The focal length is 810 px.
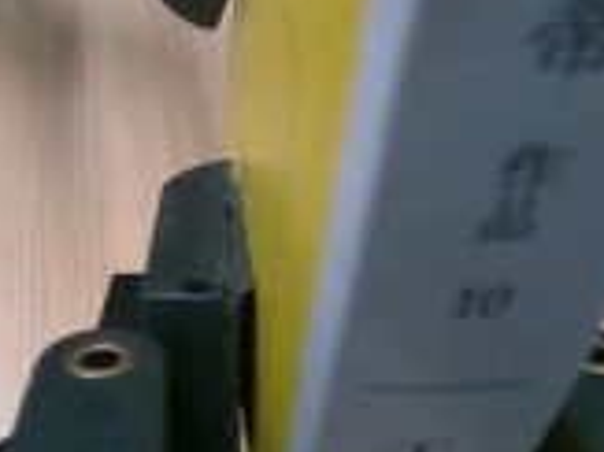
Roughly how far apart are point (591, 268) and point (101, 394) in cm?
4.0

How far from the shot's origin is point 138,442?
2.45 inches

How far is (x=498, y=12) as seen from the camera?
0.038 meters

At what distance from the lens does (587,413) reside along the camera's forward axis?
70 mm

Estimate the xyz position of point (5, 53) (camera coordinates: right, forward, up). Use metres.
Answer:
(-0.114, 0.297, 0.066)

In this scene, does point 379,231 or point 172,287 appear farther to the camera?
point 172,287

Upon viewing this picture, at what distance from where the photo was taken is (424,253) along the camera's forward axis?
0.049m

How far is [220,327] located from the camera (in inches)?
3.09

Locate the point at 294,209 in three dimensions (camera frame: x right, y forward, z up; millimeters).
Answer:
(-1, 61, 1)

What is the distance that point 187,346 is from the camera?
79 mm

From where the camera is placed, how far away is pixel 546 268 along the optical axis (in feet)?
0.166

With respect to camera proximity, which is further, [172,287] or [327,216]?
[172,287]

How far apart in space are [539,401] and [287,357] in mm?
19

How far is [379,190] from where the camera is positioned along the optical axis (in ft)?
0.147

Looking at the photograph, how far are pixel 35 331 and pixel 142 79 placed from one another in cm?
11.9

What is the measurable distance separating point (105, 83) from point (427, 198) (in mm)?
263

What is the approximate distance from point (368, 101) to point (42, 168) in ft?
0.756

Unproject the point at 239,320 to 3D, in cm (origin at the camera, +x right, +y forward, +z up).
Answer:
(-0.6, 8.1, -0.9)

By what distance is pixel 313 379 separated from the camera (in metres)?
0.057

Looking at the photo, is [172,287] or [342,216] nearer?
[342,216]

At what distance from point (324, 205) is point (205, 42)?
0.917ft
